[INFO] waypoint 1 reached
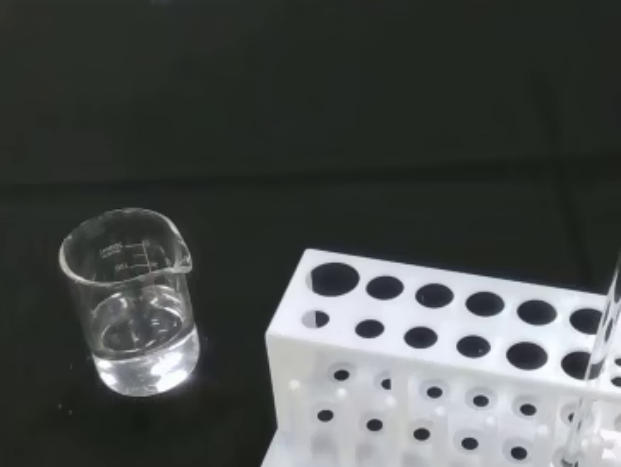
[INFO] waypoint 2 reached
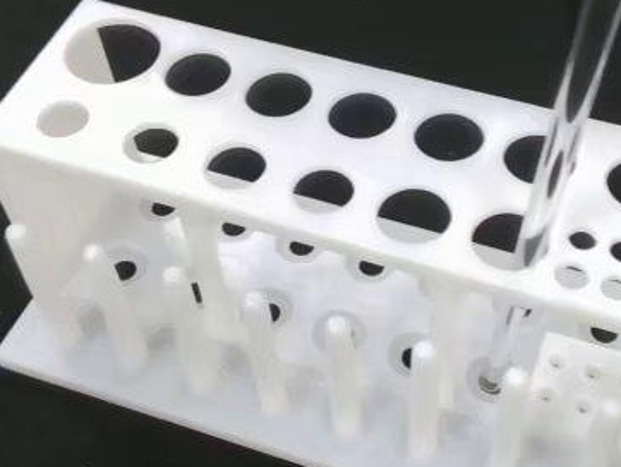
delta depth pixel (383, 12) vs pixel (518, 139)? It's 16.5 centimeters deeper.
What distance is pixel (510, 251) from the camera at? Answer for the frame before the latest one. Close to 72.8 centimeters.
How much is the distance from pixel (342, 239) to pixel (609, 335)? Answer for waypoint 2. The distance is about 12.9 centimeters.
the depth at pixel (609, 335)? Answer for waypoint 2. 37.2 centimeters.
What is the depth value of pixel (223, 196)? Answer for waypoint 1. It's 79.8 centimeters away.
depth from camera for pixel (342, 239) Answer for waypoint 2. About 29.7 centimeters from the camera.
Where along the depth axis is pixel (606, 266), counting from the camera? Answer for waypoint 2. Approximately 28.5 centimeters.
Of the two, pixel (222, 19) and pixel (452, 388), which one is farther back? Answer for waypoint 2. The farther one is pixel (222, 19).
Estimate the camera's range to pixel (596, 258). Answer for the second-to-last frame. Estimated at 71.5 centimeters.
